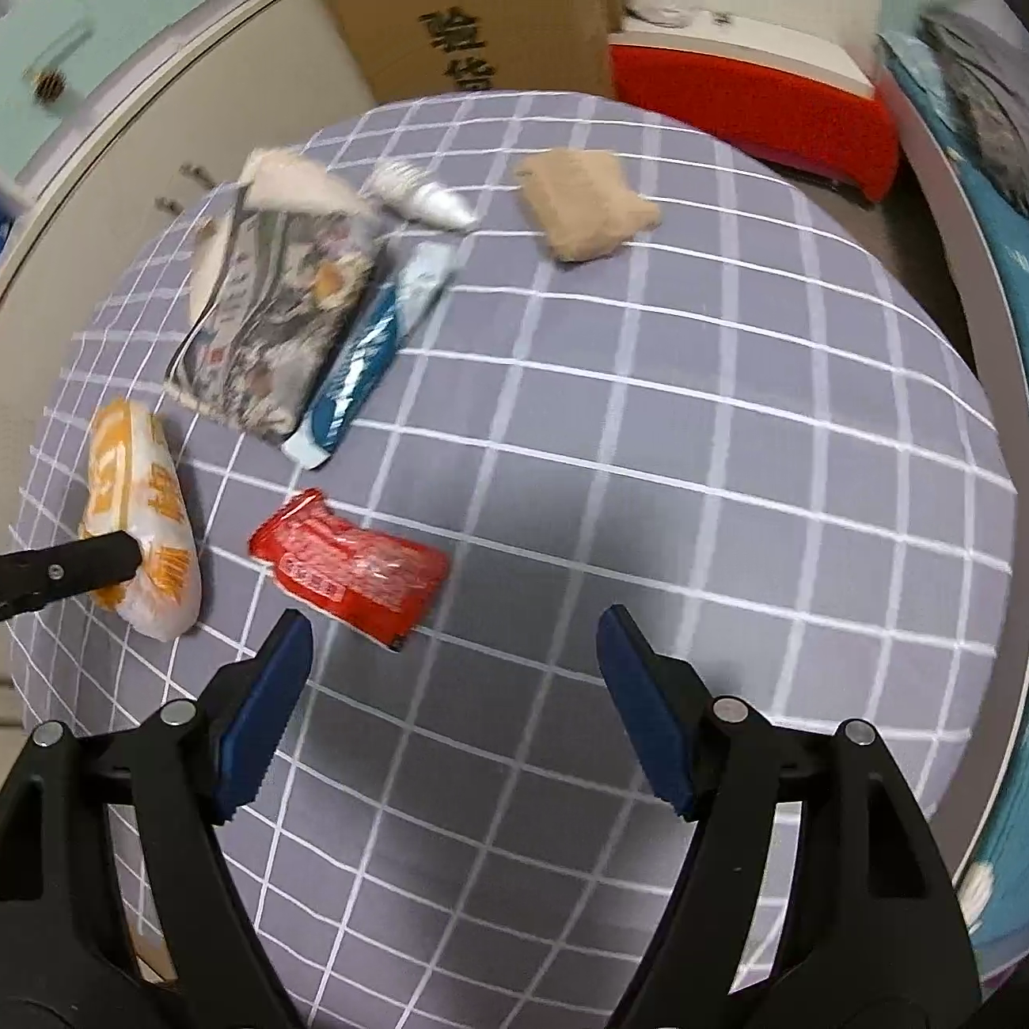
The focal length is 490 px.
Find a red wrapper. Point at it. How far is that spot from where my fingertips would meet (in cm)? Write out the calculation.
Where the fingertips would meet: pixel (459, 622), depth ≈ 12.9 cm
Red wrapper: pixel (357, 567), depth ≈ 15.6 cm
Forward = object depth − fingertip depth = 15.6 − 12.9 = 2.7 cm
Right of the fingertips ≈ -3.3 cm
Down from the fingertips ≈ -1.1 cm
Total distance = √(forward² + right² + down²) = √(2.7² + (-3.3)² + (-1.1)²) = 4.4 cm
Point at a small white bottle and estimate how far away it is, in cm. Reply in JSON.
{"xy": [428, 198], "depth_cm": 19.4}
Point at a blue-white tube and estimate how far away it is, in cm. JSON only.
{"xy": [372, 356], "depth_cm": 18.3}
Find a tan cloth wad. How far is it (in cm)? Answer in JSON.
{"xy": [582, 206], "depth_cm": 17.0}
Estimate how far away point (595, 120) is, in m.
0.206
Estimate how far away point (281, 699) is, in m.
0.086
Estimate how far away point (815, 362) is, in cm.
14.1
